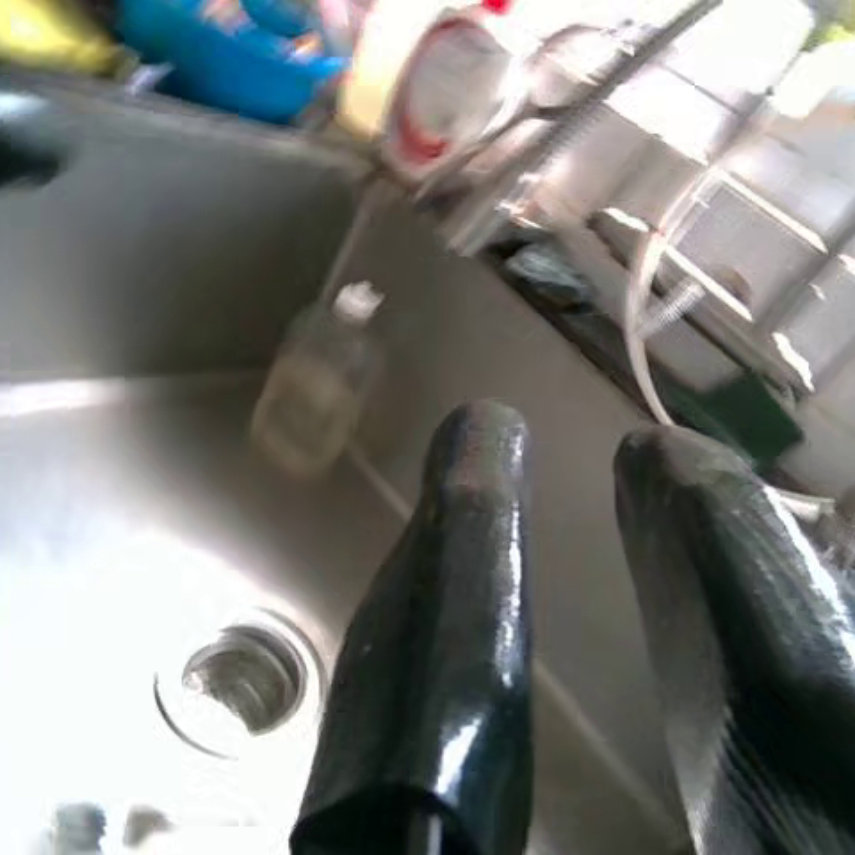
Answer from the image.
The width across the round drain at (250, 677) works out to 10 centimetres.
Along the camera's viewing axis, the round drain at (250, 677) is 45 centimetres out.
